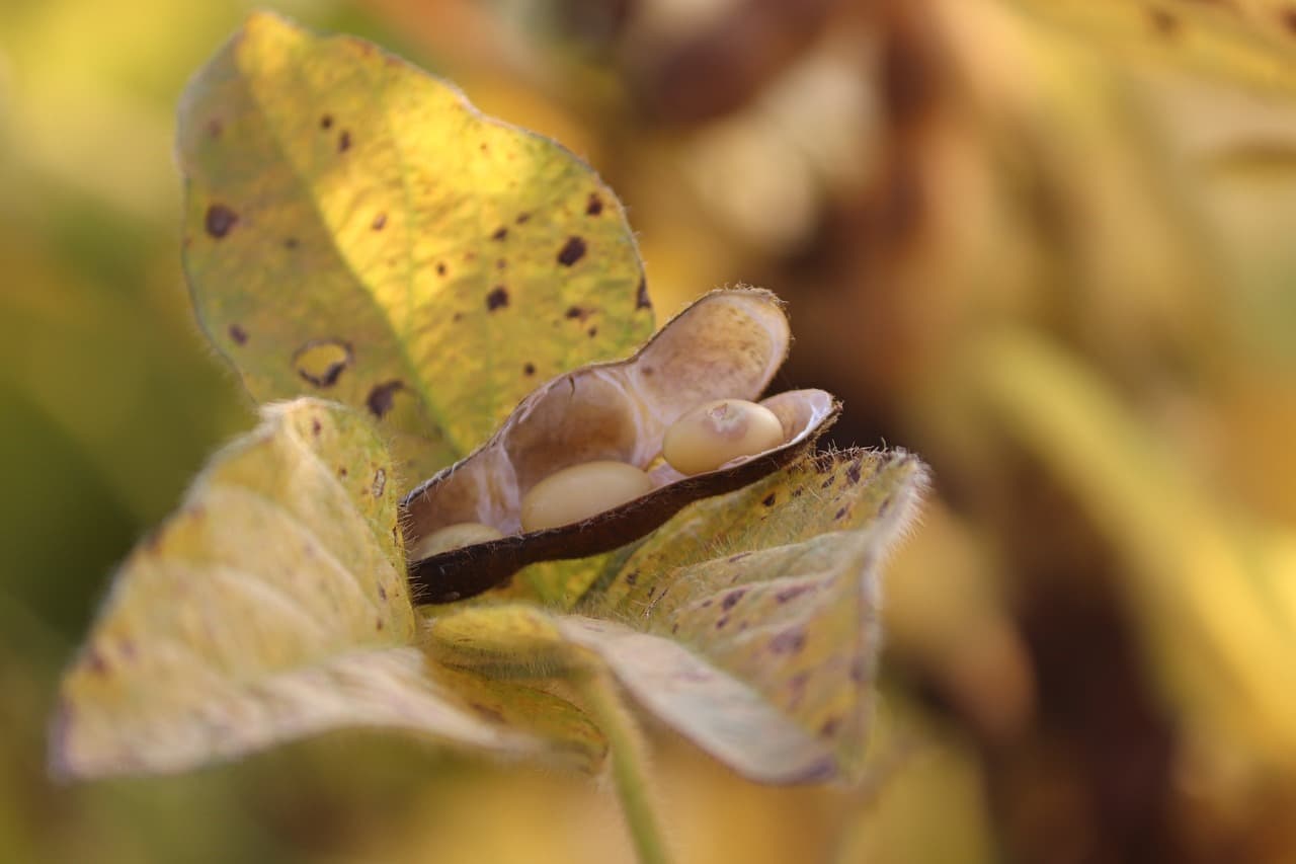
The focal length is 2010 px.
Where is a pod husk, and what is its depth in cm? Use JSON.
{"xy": [612, 433], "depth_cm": 16.4}
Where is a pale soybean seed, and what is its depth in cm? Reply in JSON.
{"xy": [581, 493], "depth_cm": 15.8}
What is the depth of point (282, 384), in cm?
17.1
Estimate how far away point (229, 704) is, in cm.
12.0
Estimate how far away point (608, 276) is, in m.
0.174
